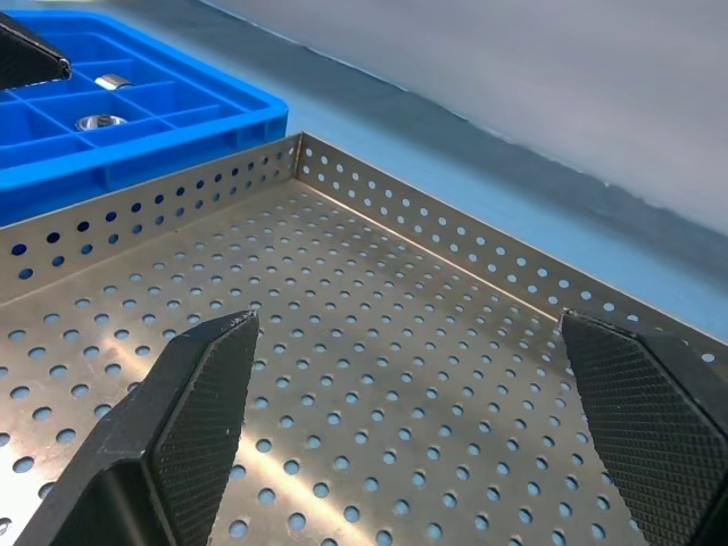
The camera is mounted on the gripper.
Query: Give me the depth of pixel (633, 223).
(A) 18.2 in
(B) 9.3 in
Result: A
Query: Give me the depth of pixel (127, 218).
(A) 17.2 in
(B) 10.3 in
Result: B
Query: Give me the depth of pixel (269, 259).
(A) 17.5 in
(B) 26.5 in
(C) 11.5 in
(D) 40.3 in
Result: C
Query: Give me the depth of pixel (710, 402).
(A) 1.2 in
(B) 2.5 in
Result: B
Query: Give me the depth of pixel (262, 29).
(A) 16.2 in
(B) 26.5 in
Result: B
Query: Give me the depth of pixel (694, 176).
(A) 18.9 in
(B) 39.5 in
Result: A
